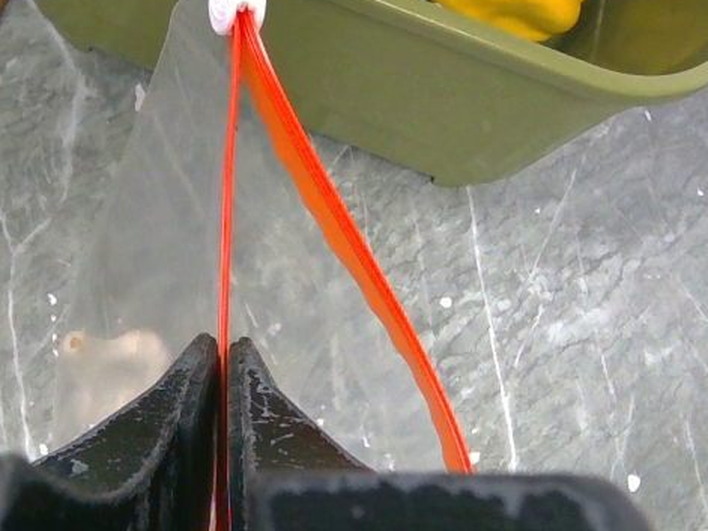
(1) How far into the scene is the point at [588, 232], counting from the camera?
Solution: approximately 18.5 in
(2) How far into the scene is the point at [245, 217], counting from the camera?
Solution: approximately 15.6 in
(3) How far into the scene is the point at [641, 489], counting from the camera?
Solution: approximately 16.9 in
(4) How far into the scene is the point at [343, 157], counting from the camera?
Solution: approximately 16.8 in
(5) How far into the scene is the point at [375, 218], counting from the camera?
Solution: approximately 16.6 in
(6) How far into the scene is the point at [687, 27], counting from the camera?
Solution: approximately 13.8 in
